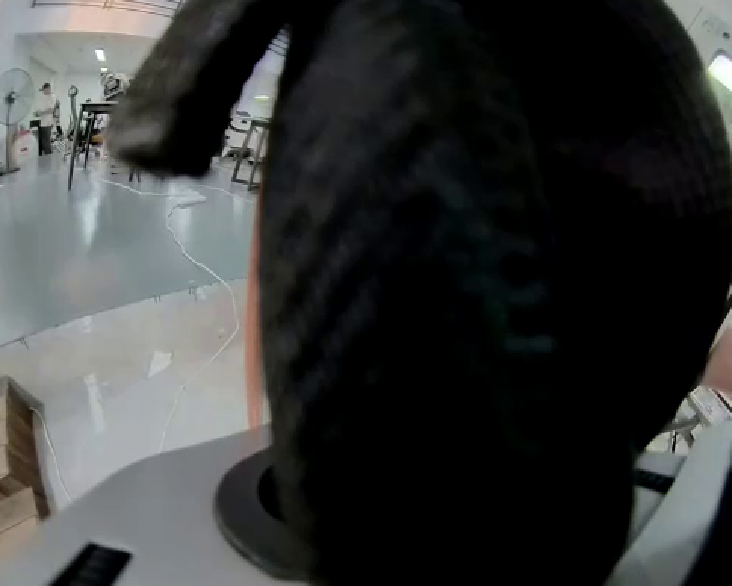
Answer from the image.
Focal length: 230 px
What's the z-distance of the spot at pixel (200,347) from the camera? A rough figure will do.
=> About 891 millimeters.
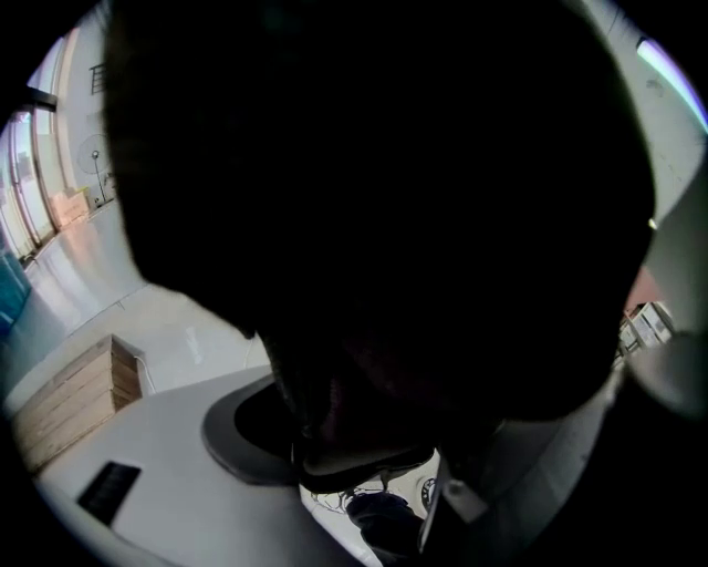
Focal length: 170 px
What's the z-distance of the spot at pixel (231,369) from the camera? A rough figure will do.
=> About 536 millimeters.
